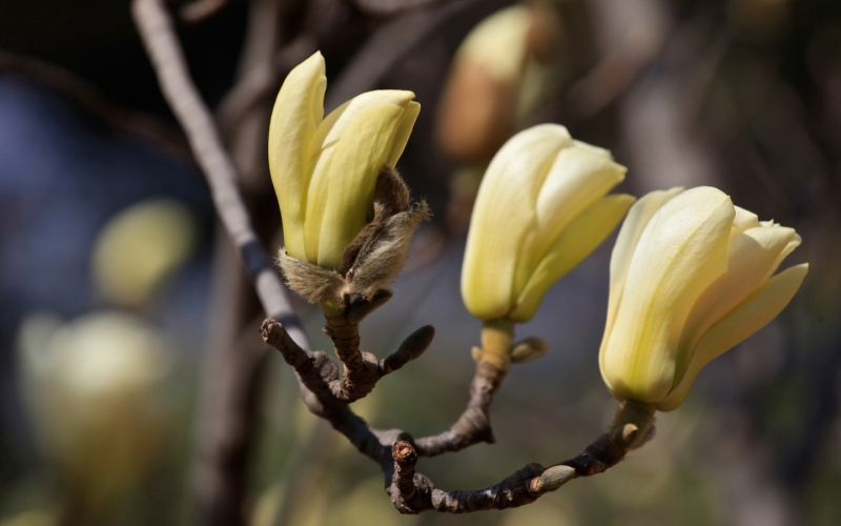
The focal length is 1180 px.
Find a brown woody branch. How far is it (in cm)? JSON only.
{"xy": [525, 478], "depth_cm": 32.6}
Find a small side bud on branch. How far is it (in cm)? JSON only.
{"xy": [408, 349], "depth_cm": 32.6}
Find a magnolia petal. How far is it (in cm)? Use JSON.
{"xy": [664, 291], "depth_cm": 33.9}
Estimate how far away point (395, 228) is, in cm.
31.4
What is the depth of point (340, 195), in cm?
31.6
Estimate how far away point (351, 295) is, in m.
0.320
